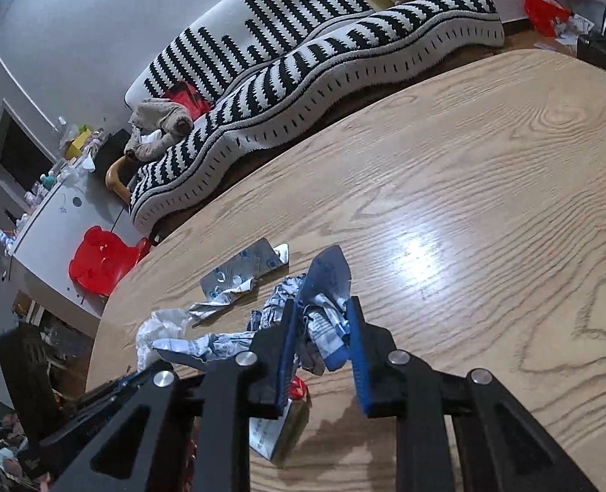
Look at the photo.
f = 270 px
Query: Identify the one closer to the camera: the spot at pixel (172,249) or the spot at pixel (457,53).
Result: The spot at pixel (172,249)
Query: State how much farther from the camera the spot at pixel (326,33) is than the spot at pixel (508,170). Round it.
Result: 74 cm
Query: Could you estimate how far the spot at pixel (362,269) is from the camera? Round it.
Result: 22 cm
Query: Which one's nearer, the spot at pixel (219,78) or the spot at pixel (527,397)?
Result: The spot at pixel (527,397)
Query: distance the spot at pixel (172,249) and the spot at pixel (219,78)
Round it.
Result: 102 cm
